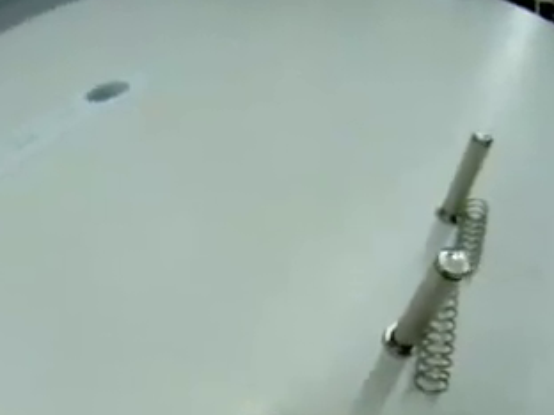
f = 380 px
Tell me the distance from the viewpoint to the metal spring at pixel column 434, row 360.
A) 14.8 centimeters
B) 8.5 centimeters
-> A
